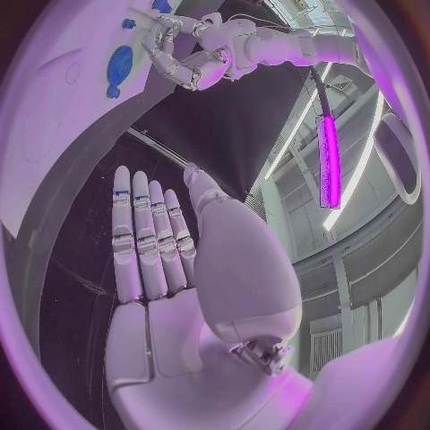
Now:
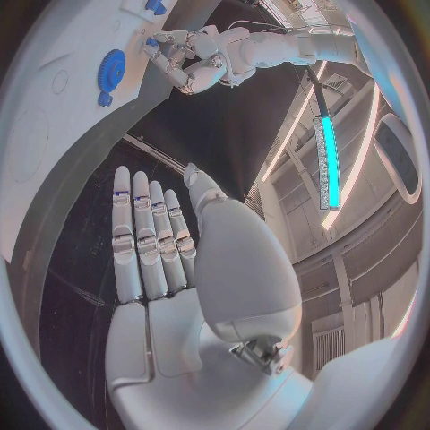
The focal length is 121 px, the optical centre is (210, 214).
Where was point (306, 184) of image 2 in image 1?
[309, 184]
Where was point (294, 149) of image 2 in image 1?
[297, 148]
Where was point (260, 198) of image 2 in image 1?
[262, 196]
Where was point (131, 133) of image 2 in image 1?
[135, 126]
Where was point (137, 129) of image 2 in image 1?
[141, 123]
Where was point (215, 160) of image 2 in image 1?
[218, 156]
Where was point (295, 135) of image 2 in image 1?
[298, 135]
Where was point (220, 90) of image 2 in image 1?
[224, 87]
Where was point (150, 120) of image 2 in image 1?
[155, 115]
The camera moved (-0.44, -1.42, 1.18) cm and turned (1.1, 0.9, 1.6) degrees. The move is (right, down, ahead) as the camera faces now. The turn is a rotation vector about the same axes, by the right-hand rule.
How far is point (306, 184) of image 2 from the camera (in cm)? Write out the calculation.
Match in image 1: (309, 184)
Lens distortion: too large to triangulate
Depth by eye ≈ 205.4 cm
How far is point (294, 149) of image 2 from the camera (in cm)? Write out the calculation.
Match in image 1: (297, 148)
Lens distortion: too large to triangulate
Depth by eye ≈ 241.6 cm
